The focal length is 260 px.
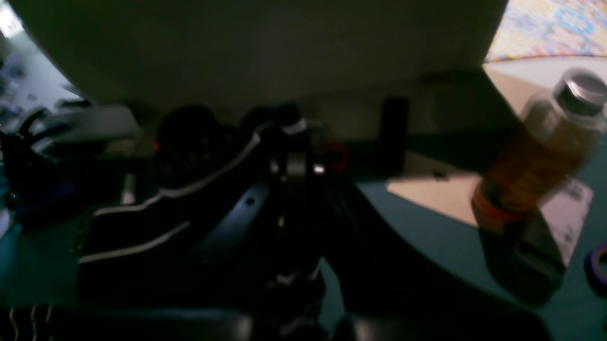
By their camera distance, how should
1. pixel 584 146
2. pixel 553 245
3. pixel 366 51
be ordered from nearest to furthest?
pixel 584 146 < pixel 553 245 < pixel 366 51

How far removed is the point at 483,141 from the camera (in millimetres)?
370

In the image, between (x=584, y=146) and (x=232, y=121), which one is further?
(x=232, y=121)

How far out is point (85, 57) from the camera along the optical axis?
15.44 inches

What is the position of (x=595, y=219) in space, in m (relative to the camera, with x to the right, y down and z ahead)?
(0.327, 0.055, 0.286)

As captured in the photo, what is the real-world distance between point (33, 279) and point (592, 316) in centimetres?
64.8

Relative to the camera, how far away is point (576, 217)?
0.289 m

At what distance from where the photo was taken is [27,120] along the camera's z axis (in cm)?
47.0

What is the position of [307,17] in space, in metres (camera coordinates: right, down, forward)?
(0.004, -0.217, 0.365)

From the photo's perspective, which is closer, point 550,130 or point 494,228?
point 550,130

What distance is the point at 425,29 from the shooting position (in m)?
0.398

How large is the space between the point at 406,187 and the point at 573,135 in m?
0.173

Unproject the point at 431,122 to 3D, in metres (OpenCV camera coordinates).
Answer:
(0.197, -0.075, 0.401)

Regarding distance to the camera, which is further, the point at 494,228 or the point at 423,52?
the point at 423,52

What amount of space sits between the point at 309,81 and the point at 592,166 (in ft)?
1.316

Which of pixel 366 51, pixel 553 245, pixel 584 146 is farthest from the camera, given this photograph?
pixel 366 51

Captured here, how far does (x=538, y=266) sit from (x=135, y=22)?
57.4 centimetres

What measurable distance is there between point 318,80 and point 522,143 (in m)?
0.301

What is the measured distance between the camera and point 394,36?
0.400 meters

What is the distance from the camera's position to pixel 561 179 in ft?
0.746

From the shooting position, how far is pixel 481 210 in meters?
0.313

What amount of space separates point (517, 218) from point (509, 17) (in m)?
0.473

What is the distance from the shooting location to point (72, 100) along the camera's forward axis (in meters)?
0.569
